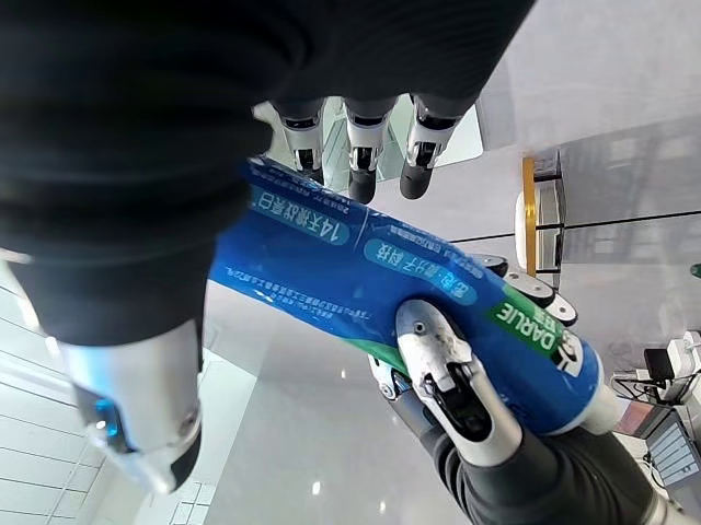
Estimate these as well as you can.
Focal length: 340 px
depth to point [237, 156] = 6.4 centimeters
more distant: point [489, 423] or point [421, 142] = point [421, 142]
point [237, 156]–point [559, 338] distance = 14.4 centimeters
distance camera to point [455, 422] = 11.4 centimeters
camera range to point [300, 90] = 8.3 centimeters
